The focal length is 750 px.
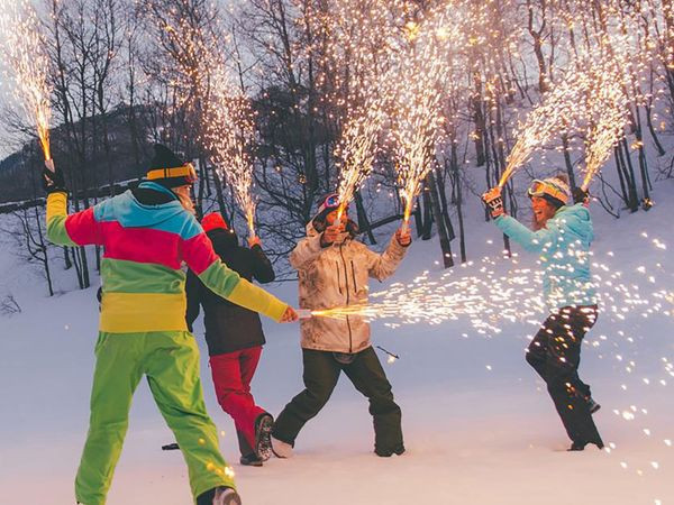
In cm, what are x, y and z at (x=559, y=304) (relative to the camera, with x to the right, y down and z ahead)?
(167, 39, 560)

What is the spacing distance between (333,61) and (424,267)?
5.95m

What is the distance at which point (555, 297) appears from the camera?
5621 millimetres

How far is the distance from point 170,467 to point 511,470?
8.57 ft

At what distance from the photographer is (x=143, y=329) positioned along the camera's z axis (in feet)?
12.9

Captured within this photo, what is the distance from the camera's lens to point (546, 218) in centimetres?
597

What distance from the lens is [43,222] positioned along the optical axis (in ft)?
114

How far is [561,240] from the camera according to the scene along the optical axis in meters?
5.61

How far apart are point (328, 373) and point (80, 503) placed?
91.9 inches

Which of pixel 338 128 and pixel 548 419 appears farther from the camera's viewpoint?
pixel 338 128

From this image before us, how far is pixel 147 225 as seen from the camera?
3.98 meters

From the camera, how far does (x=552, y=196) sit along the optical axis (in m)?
5.90

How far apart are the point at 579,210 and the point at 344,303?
1.97 meters

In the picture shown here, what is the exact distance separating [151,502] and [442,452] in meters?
2.20

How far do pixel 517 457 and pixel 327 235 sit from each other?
2.09 m

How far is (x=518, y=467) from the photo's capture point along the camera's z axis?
195 inches

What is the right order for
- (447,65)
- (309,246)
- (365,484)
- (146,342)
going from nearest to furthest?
(146,342) → (365,484) → (309,246) → (447,65)

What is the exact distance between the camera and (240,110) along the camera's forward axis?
2078cm

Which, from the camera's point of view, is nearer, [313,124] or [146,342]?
[146,342]

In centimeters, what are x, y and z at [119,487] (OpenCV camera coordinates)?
(-148, 160, 508)

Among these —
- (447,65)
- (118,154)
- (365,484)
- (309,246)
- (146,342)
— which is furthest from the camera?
(118,154)

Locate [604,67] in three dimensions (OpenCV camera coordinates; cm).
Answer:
(716, -494, 1997)
